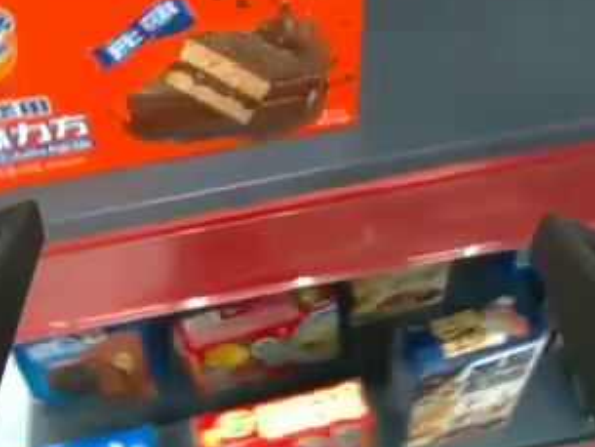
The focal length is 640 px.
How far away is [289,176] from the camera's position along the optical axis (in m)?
0.254

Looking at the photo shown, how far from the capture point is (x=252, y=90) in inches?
9.59

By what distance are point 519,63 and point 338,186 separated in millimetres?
111

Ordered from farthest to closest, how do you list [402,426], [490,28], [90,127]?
[402,426]
[490,28]
[90,127]

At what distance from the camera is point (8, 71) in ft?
0.703

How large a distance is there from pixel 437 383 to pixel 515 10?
27.5 centimetres

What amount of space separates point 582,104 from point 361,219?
107mm

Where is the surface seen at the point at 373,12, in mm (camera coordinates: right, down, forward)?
(37, -103, 330)

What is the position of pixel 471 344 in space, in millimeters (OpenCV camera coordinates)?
(128, 90, 483)

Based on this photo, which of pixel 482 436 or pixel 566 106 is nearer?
pixel 566 106

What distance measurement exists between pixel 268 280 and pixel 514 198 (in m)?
0.104

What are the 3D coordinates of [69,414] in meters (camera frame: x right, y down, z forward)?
(-0.213, 0.179, 0.577)

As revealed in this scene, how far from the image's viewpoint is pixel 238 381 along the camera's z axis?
597 millimetres

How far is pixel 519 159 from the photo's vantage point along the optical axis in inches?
10.38

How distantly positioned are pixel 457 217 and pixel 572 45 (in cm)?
10.8

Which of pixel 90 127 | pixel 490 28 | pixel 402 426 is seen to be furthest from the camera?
pixel 402 426

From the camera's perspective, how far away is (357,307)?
0.602 metres

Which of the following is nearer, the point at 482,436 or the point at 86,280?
the point at 86,280

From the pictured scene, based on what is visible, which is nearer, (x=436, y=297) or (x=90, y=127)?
(x=90, y=127)

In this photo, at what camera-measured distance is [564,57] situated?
0.994 feet

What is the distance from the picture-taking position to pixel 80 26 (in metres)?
0.209

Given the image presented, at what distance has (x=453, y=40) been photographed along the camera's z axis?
1.028 ft

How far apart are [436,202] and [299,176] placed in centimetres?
5.5
